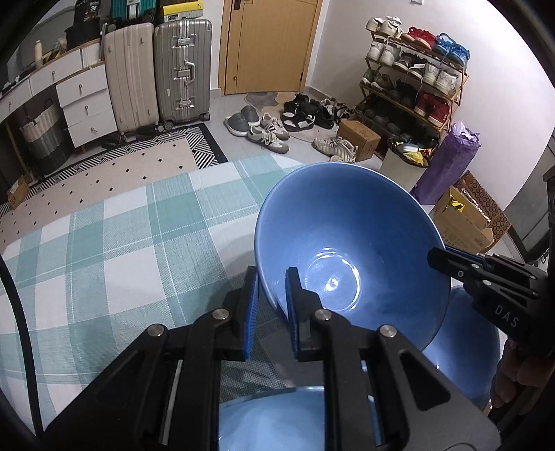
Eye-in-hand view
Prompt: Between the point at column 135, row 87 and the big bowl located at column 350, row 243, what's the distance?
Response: 1692 millimetres.

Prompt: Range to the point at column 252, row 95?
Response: 2182 millimetres.

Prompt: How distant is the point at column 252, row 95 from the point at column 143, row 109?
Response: 1329 millimetres.

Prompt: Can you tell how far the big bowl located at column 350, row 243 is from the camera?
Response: 231 millimetres.

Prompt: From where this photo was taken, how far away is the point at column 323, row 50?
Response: 1948 millimetres.

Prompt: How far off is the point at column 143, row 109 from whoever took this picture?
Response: 1266 millimetres.

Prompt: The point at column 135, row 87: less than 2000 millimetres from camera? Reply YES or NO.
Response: YES.

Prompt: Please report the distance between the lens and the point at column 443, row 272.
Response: 148 millimetres.

